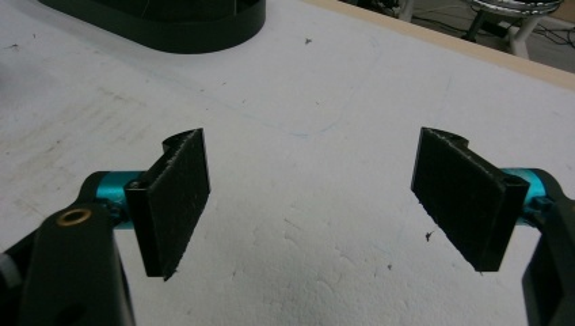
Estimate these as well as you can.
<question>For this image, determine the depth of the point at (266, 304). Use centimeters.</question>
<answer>14.9 centimeters from the camera.</answer>
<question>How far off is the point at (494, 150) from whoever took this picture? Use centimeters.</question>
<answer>The point at (494, 150) sits about 22.5 centimeters away.</answer>
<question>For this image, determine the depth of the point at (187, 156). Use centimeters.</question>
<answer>Looks like 9.5 centimeters.</answer>
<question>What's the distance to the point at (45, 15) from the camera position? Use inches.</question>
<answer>Roughly 12.2 inches.</answer>
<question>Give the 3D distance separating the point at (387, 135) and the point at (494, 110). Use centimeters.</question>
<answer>I'd say 10.8 centimeters.</answer>
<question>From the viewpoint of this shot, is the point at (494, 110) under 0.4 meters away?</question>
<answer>Yes</answer>
